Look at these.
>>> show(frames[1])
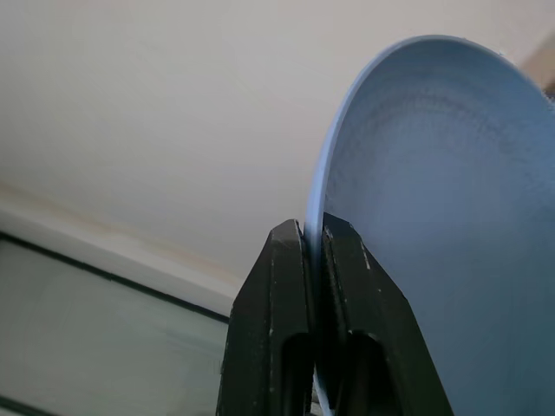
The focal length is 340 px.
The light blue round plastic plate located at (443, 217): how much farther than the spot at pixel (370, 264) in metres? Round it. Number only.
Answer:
0.07
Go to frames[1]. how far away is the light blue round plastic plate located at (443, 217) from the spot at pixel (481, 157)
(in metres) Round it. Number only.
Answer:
0.05
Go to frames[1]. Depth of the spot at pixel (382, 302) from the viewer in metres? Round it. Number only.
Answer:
0.07
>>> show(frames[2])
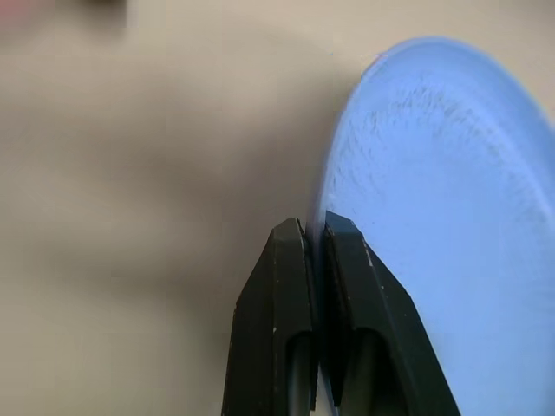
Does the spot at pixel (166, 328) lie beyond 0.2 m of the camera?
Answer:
Nope
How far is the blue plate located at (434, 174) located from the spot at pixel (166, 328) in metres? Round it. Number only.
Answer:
0.13
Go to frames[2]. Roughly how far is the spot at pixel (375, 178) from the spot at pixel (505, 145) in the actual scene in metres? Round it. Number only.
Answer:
0.10
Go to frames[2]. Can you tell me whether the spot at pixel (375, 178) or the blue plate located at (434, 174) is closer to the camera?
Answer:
spot at pixel (375, 178)
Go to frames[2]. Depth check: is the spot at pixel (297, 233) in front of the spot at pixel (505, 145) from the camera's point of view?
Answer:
Yep
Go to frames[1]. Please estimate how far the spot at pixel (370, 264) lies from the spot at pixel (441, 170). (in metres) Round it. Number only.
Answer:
0.10
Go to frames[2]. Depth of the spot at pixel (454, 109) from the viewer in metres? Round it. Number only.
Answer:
0.16
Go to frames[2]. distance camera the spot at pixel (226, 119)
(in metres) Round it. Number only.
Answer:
0.15
